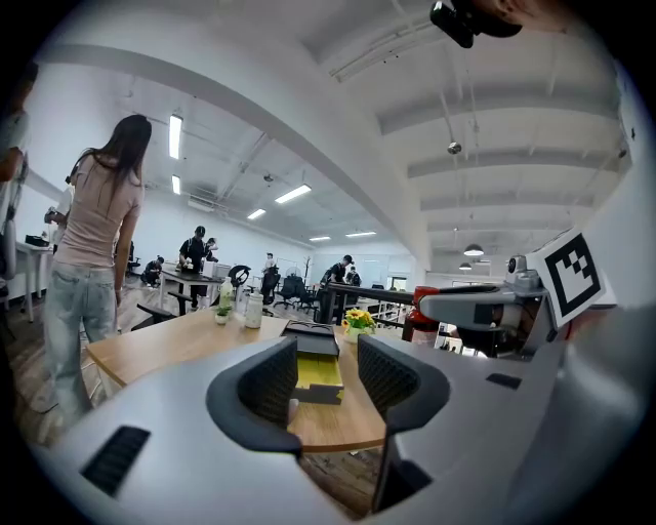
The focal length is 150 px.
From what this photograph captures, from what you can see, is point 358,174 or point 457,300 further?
point 358,174

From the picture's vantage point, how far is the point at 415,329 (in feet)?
0.475

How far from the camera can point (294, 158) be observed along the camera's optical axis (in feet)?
9.896

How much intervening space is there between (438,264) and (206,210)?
31.625 feet

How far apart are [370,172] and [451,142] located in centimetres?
124.9

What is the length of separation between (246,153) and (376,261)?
521.3 cm

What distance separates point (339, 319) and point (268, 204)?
17.330 ft

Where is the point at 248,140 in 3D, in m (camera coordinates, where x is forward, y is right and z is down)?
(2.392, -1.582, -2.417)

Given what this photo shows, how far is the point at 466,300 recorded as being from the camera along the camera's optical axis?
4.29 inches

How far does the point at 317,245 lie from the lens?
6527 millimetres

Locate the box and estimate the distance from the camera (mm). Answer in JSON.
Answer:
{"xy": [318, 370], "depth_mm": 413}

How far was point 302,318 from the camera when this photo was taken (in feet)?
11.823

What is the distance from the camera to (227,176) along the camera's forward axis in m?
3.590

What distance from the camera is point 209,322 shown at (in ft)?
1.907

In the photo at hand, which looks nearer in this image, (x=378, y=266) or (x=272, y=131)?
(x=272, y=131)

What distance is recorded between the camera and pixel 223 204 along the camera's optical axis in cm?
481.9

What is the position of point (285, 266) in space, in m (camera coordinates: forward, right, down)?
(6.377, -1.815, 0.138)

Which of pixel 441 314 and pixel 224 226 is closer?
pixel 441 314
